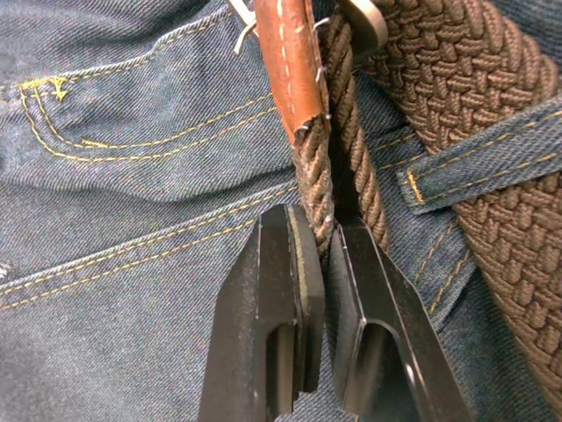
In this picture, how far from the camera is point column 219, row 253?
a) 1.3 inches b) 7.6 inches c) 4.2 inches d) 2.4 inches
c) 4.2 inches
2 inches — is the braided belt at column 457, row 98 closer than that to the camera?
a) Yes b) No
b) No
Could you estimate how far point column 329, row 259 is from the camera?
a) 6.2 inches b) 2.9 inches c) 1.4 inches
b) 2.9 inches
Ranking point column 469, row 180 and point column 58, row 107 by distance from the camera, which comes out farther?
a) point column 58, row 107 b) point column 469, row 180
a) point column 58, row 107
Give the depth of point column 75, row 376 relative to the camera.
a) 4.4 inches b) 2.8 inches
a) 4.4 inches
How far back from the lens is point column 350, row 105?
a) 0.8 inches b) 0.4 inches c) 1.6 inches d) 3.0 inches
d) 3.0 inches
